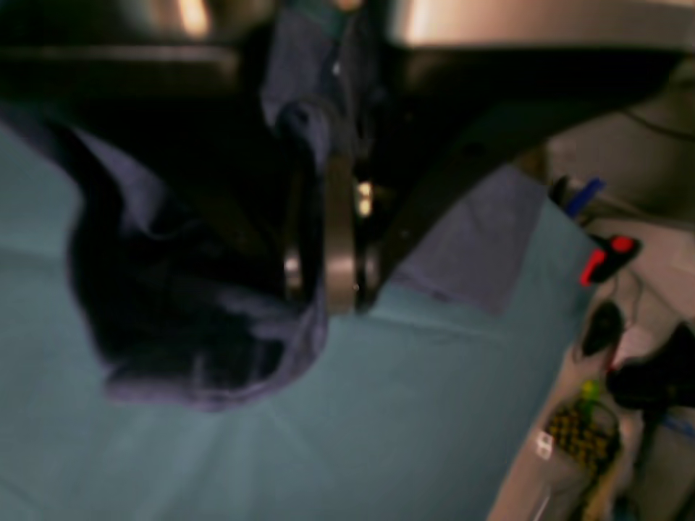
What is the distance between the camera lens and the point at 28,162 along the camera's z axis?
6.12 inches

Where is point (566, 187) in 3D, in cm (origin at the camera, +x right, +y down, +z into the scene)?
(38.0, -12.7, 70.9)

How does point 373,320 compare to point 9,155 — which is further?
point 373,320

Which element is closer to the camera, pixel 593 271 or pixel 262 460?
pixel 262 460

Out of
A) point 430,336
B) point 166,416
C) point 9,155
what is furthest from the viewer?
point 430,336

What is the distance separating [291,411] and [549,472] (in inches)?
30.81

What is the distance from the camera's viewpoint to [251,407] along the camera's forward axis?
0.279 meters

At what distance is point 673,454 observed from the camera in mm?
1321

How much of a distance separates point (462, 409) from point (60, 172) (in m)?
0.492

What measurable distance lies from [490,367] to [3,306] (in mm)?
508

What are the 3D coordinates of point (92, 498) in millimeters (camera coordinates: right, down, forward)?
(-151, 141, 223)

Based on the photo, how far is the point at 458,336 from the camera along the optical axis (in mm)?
443

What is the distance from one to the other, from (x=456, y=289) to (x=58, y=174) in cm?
31.1

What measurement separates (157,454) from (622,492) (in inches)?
63.91

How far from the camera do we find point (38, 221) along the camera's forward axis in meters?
0.164

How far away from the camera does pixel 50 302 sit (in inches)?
6.95

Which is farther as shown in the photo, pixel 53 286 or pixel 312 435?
pixel 312 435

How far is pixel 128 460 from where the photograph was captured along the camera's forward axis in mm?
230

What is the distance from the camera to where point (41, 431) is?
19.3 centimetres

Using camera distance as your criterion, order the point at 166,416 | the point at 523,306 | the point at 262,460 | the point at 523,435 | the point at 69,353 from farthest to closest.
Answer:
the point at 523,435 > the point at 523,306 > the point at 262,460 > the point at 166,416 > the point at 69,353

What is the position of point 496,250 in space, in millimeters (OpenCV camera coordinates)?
(142, -9, 380)

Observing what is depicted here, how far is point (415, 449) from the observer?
18.09 inches

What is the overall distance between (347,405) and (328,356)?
0.066 meters
